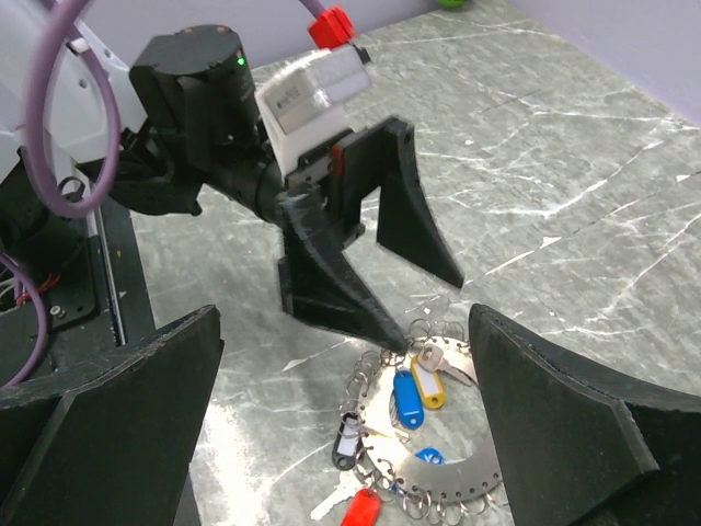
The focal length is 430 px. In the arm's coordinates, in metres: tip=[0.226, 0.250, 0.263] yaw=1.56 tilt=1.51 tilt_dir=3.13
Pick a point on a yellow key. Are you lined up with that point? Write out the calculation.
Yellow key: at (429, 384)
Where the gripper would land if it went straight down: (375, 464)
Error right in the image ≈ 0.050 m
Error up in the image ≈ 0.066 m
Image right, in the arm's axes = (cos(yaw), sin(yaw)) = (cos(1.56), sin(1.56)) = (0.011, 1.000)
Image up, in the arm's axes = (-sin(yaw), cos(yaw)) = (-1.000, 0.011)
Move = error right × image right + error up × image up = 0.050 × (0.011, 1.000) + 0.066 × (-1.000, 0.011) = (-0.065, 0.051) m
Goal = tip + move = (0.226, 0.250) + (-0.065, 0.051) = (0.161, 0.301) m
Distance to move = √((-0.065)² + 0.051²) = 0.083 m
Lined up (within 0.02 m)? 0.083 ≥ 0.02, so no
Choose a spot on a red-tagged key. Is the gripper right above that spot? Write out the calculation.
Red-tagged key: at (364, 510)
Where the gripper would land if it went straight down: (375, 464)
Error right in the image ≈ -0.009 m
Error up in the image ≈ -0.033 m
Image right, in the arm's axes = (cos(yaw), sin(yaw)) = (cos(1.56), sin(1.56)) = (0.011, 1.000)
Image up, in the arm's axes = (-sin(yaw), cos(yaw)) = (-1.000, 0.011)
Move = error right × image right + error up × image up = -0.009 × (0.011, 1.000) + (-0.033) × (-1.000, 0.011) = (0.033, -0.009) m
Goal = tip + move = (0.226, 0.250) + (0.033, -0.009) = (0.259, 0.241) m
Distance to move = √(0.033² + (-0.009)²) = 0.034 m
Lined up (within 0.02 m)? 0.034 ≥ 0.02, so no
